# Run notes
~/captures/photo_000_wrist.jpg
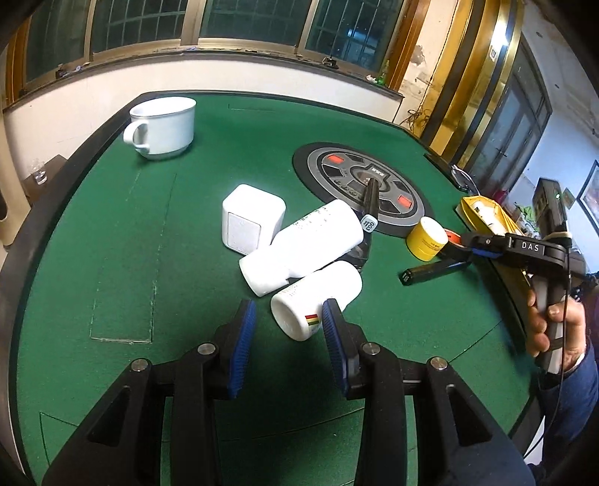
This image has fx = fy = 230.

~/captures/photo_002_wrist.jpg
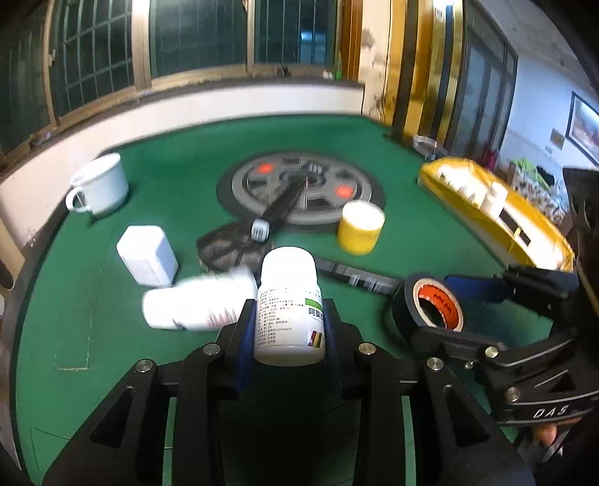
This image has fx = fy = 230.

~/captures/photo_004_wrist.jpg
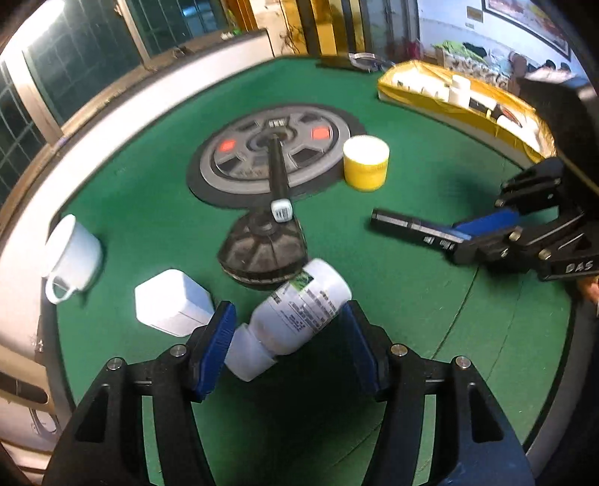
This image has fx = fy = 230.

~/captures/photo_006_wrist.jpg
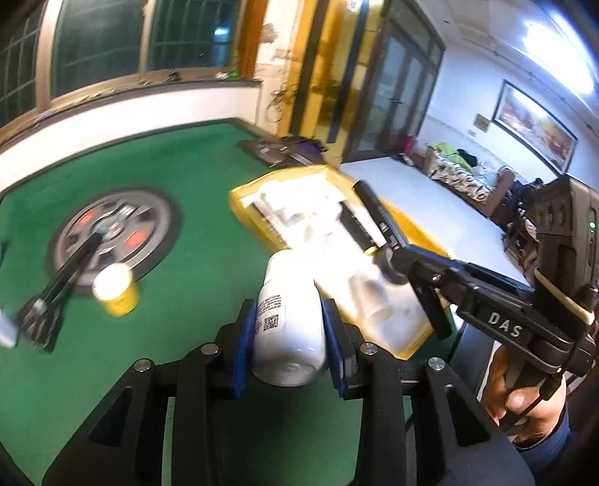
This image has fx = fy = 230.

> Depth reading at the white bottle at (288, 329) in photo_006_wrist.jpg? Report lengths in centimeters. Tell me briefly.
It's 8.9 centimeters away.
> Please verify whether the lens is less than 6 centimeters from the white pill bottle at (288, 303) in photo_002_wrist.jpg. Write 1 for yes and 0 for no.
0
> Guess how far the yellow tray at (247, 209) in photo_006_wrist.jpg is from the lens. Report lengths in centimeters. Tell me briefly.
Looks like 27.4 centimeters.
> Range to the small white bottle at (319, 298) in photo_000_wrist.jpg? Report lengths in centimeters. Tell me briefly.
12.6 centimeters.
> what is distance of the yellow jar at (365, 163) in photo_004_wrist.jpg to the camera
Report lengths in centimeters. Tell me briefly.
16.4 centimeters.
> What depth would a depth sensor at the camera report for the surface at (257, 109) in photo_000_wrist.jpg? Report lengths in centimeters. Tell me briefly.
Its depth is about 42.9 centimeters.
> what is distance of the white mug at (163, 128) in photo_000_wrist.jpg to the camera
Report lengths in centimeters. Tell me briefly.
19.9 centimeters.
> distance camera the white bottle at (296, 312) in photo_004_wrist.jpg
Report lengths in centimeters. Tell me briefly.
It's roughly 11.5 centimeters from the lens.
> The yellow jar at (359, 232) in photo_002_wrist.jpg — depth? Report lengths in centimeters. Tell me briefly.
Approximately 18.9 centimeters.
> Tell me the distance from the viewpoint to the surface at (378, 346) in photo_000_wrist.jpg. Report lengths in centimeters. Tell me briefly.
It's roughly 7.5 centimeters from the lens.
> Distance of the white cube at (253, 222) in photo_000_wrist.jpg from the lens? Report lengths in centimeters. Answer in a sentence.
The white cube at (253, 222) in photo_000_wrist.jpg sits about 14.7 centimeters away.
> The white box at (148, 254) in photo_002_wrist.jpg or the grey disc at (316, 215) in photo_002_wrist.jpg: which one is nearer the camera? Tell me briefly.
The nearer one is the white box.
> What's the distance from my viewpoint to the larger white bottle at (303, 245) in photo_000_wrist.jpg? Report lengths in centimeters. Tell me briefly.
Somewhere near 13.5 centimeters.
